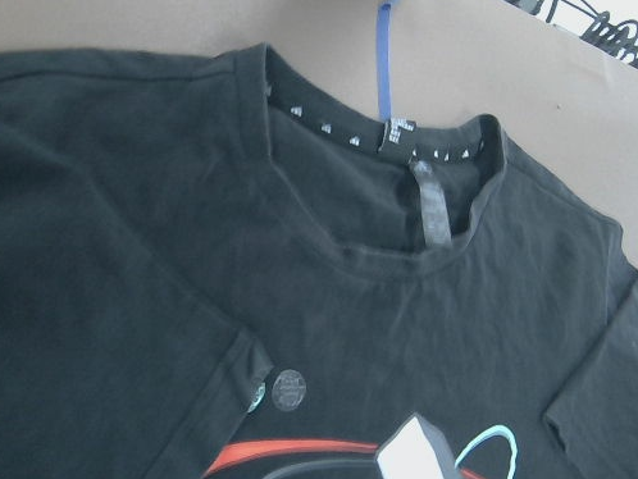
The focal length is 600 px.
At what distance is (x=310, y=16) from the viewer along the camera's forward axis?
36.2 cm

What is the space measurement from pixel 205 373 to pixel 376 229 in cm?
13.0

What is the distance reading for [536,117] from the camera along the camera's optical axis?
471 mm

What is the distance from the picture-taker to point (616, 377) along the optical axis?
419 mm

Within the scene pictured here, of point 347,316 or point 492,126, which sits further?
point 492,126

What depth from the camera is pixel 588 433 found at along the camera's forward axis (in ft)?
1.30

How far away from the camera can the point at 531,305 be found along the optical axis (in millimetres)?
404

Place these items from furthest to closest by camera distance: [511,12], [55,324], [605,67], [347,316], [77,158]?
1. [605,67]
2. [511,12]
3. [347,316]
4. [77,158]
5. [55,324]

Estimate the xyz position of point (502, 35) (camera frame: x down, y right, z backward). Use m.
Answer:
(-0.157, 0.141, -0.472)

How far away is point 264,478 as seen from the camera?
26.8 cm

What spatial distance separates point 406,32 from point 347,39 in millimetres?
55

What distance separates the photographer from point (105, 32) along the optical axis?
28.4 centimetres

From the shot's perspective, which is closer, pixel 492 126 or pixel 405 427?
pixel 405 427

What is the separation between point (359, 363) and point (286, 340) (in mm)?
46

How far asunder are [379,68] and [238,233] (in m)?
0.16

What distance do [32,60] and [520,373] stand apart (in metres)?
0.32

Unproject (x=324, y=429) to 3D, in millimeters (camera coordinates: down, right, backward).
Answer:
(94, 3, -292)

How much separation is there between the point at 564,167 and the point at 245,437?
34.0cm

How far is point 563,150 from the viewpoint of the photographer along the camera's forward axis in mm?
481

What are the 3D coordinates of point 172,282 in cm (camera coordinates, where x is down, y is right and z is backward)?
(1.9, -6.6, -26.4)

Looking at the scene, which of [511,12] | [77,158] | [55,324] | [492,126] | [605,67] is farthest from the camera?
[605,67]

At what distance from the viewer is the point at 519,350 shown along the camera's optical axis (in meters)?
0.39

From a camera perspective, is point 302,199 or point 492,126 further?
point 492,126
